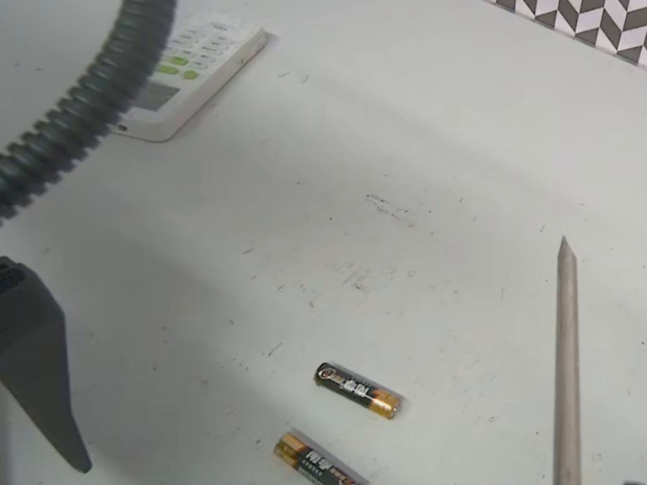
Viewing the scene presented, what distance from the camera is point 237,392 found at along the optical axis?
0.315 metres

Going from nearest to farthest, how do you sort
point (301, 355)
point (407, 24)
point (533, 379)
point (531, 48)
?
point (533, 379), point (301, 355), point (531, 48), point (407, 24)

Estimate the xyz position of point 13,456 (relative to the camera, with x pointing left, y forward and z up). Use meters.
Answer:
(0.120, 0.317, -0.084)

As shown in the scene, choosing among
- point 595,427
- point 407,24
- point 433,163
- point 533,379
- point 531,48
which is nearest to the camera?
point 595,427

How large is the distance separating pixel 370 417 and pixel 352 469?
24 millimetres

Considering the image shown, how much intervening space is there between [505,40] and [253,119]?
0.242m

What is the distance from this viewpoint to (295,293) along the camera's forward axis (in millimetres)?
350

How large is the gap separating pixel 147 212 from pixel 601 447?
0.300 m

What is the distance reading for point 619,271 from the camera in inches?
12.62

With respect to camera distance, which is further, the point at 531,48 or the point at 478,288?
the point at 531,48

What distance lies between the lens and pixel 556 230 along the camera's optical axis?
0.352 meters

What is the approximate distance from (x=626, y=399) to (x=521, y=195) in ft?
0.520

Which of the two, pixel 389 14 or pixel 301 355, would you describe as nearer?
pixel 301 355

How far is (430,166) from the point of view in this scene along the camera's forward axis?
41.1 centimetres

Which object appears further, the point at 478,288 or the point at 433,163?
the point at 433,163

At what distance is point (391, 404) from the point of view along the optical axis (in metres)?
0.285

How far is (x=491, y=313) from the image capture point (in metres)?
0.318

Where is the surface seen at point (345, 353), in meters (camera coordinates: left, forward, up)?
(-0.014, 0.317, -0.056)

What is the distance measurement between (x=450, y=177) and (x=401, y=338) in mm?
133

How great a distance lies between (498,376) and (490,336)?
23mm

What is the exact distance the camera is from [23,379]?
8.97 inches

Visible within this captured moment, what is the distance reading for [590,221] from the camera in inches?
13.92

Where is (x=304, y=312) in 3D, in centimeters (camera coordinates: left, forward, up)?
(0.7, 34.1, -3.7)
